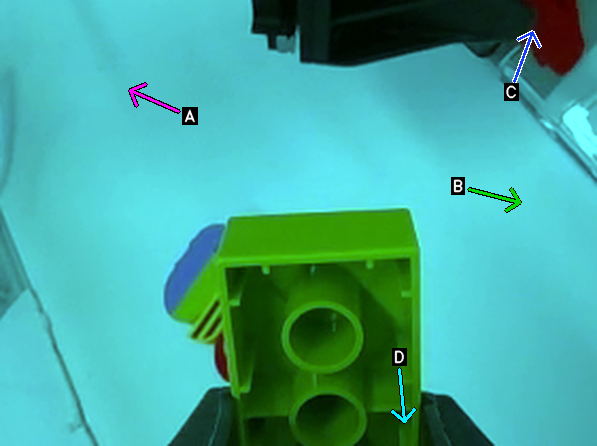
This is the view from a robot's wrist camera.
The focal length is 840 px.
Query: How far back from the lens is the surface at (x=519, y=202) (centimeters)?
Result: around 41.4 centimeters
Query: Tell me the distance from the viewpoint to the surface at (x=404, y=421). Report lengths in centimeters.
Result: around 13.9 centimeters
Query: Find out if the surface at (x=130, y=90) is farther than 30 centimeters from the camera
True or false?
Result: true
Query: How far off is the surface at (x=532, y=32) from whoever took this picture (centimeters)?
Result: around 32.0 centimeters
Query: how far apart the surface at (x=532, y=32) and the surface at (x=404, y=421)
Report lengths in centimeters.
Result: around 22.1 centimeters
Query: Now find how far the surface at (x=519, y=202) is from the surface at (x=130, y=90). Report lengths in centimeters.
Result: around 32.8 centimeters
